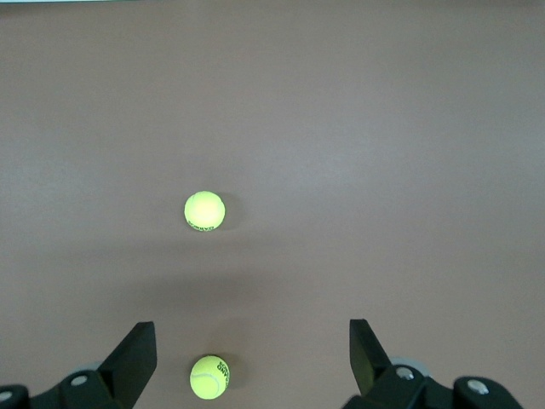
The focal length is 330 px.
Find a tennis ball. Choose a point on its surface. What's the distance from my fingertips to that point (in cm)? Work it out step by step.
Where the fingertips would meet: pixel (252, 325), depth ≈ 16.4 cm
Tennis ball: pixel (205, 208), depth ≈ 53.5 cm
Forward = object depth − fingertip depth = 53.5 − 16.4 = 37.1 cm
Right of the fingertips ≈ -10.1 cm
Down from the fingertips ≈ -5.6 cm
Distance = √(forward² + right² + down²) = √(37.1² + (-10.1)² + (-5.6)²) = 38.9 cm
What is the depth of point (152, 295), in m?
0.595
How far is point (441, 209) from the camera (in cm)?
59.8
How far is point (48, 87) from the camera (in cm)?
58.2
